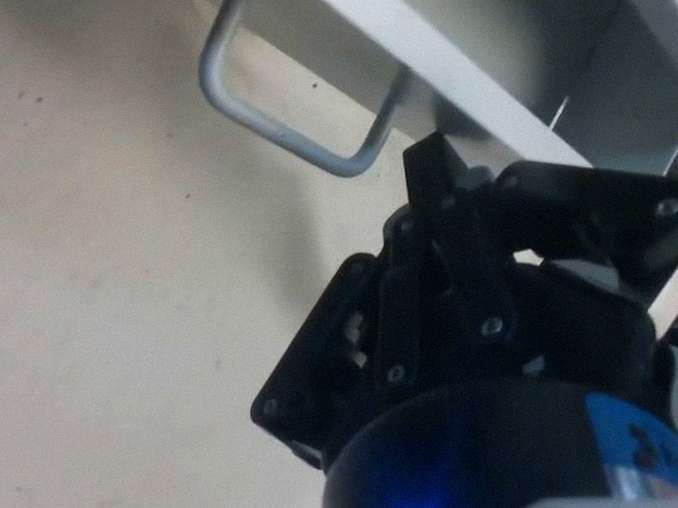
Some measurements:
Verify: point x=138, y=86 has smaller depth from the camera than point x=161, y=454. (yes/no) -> Yes.
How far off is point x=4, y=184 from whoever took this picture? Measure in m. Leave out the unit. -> 0.468
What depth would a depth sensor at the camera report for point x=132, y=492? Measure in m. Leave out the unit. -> 0.603
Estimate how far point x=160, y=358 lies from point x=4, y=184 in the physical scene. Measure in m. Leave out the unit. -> 0.177
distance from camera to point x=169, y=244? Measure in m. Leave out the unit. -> 0.548
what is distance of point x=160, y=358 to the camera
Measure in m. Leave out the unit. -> 0.578
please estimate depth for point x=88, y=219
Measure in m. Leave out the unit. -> 0.506
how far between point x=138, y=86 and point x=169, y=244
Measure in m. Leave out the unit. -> 0.114
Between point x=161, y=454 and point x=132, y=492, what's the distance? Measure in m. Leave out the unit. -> 0.036
